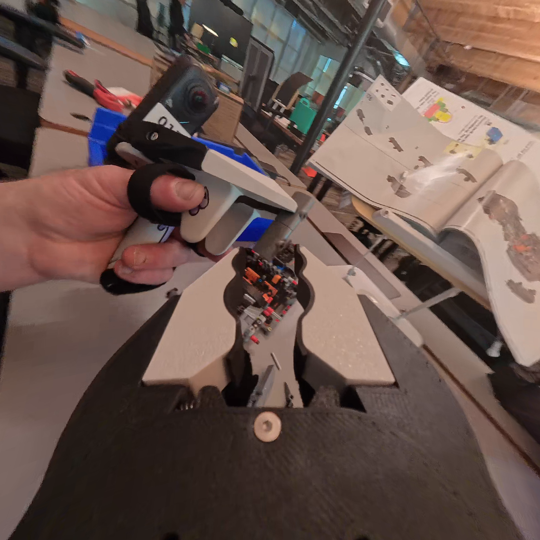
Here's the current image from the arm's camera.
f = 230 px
Query: Camera distance of the spot at 102,249? I need it in mm.
Result: 174
Query: The spot at 125,31 or the spot at 529,476: which one is farther away from the camera?
Result: spot at 125,31
Query: distance camera the spot at 498,445
I need it in mm.
Result: 354
Query: As seen in the photo, which lies farther from the camera: the spot at 523,429 or the spot at 332,203?
Result: spot at 332,203
Query: I'd like to know the distance between the spot at 125,31 and the spot at 332,203. I need it in mm.
Result: 2992
